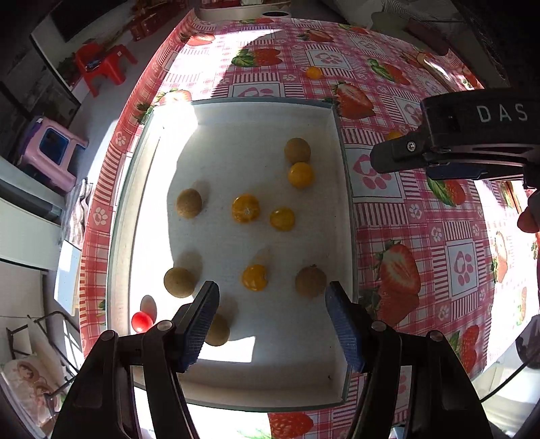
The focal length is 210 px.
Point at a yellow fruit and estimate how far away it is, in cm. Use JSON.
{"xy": [282, 218], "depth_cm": 17.1}
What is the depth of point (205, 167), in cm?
20.0
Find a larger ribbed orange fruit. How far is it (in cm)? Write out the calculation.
Pixel: (245, 208)
Edge pixels: (231, 212), (259, 204)
Size in the image = √((259 − 231)² + (212 − 204)²) = 29 px
Physical size ≈ 2.4 cm
Distance from the camera = focal length × physical size / size in the image = 210 × 2.4 / 29 = 17.4 cm
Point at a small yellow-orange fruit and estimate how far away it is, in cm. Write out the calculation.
Pixel: (255, 278)
Edge pixels: (253, 264), (255, 291)
Size in the image = √((255 − 253)² + (291 − 264)²) = 27 px
Physical size ≈ 2.1 cm
Distance from the camera = focal length × physical size / size in the image = 210 × 2.1 / 27 = 16.3 cm
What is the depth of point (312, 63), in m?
0.260
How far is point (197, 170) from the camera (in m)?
0.198
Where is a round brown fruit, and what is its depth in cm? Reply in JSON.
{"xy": [218, 331], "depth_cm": 14.5}
